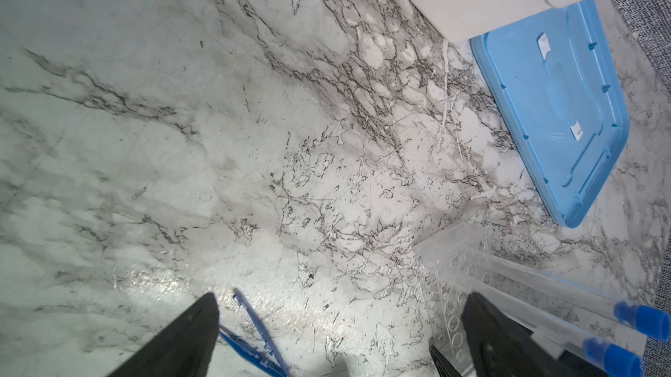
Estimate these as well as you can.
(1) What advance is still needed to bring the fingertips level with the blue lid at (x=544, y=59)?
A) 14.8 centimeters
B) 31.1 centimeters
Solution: B)
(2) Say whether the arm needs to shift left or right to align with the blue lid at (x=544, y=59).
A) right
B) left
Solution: A)
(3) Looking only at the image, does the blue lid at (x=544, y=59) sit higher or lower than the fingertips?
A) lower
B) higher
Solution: B)
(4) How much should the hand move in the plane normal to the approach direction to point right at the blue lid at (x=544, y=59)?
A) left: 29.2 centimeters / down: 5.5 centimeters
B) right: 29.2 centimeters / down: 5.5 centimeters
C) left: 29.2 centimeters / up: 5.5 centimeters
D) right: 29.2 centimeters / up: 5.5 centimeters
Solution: D)
